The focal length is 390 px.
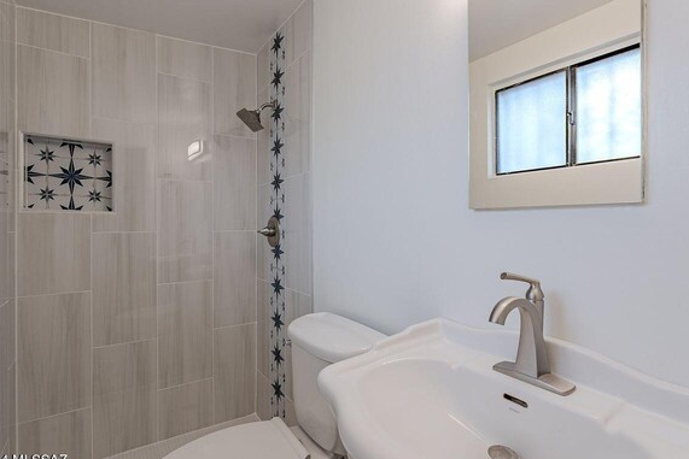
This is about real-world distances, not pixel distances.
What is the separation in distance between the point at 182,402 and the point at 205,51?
1.94 meters

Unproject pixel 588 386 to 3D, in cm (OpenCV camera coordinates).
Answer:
(47, 30, 75)

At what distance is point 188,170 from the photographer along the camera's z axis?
2.12 m

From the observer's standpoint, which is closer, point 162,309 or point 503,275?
point 503,275

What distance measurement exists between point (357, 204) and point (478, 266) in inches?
21.8

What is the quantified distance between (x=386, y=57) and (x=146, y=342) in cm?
181

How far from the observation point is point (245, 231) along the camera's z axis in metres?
2.28

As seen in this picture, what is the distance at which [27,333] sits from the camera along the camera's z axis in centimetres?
180

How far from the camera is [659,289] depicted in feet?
2.20

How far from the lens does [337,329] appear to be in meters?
1.30

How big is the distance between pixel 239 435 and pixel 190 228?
115cm

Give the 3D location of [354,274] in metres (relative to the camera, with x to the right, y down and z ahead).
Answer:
(0.04, 0.16, 1.43)

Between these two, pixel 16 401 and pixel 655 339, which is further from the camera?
pixel 16 401

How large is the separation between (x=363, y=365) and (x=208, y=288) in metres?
1.53

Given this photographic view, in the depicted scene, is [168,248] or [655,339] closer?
[655,339]

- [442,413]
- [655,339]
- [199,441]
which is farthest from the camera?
[199,441]

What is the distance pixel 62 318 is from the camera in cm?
185

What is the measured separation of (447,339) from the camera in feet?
3.34

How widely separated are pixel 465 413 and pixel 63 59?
87.9 inches

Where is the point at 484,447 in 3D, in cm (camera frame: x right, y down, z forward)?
(29, 45, 80)

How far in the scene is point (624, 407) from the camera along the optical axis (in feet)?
2.25

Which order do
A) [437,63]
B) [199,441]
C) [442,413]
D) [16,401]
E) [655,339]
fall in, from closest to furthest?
[655,339]
[442,413]
[437,63]
[199,441]
[16,401]

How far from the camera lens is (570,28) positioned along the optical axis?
2.61 feet
